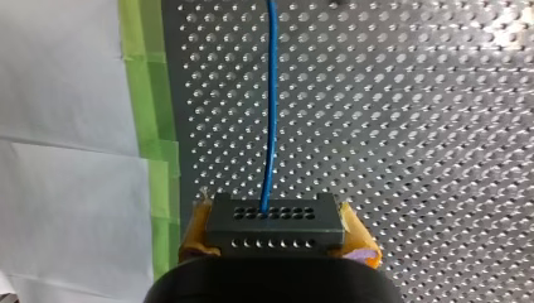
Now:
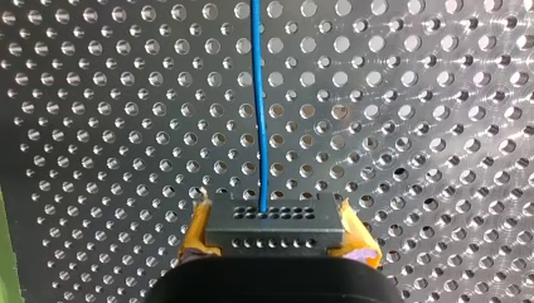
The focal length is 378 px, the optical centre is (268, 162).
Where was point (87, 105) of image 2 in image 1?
[241, 175]
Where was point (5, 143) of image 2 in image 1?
[186, 193]
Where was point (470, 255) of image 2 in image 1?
[459, 264]
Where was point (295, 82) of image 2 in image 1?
[364, 169]
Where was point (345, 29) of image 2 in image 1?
[394, 144]
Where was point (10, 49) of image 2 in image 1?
[199, 143]
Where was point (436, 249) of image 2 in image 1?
[440, 260]
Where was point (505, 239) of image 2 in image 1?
[479, 255]
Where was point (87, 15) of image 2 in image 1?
[249, 129]
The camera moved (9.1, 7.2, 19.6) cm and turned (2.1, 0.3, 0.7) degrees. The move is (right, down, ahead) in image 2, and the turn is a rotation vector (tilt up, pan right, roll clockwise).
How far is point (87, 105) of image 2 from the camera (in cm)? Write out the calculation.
Match in image 1: (241, 175)
Lens distortion: small
Without the rotation = (241, 175) rotated by (-2.1, -0.3, -0.7) degrees = (239, 189)
Shift in x = 239 - 87 = 152 px
Pixels from centre = 239 - 268 = -29 px
Depth = (focal length * move right - pixels from centre * move ahead) / shift = (378 * 9.1 - (-29) * 19.6) / 152 = (3439.8 - (-568.4)) / 152 = 4008.2 / 152 = 26.4 cm
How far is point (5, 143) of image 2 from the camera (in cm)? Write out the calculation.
Match in image 1: (186, 193)
Lens distortion: small
Without the rotation = (186, 193) rotated by (-2.1, -0.3, -0.7) degrees = (184, 208)
Shift in x = 184 - 5 = 179 px
Pixels from centre = 184 - 268 = -84 px
Depth = (focal length * move right - pixels from centre * move ahead) / shift = (378 * 9.1 - (-84) * 19.6) / 179 = (3439.8 - (-1646.4)) / 179 = 5086.2 / 179 = 28.4 cm
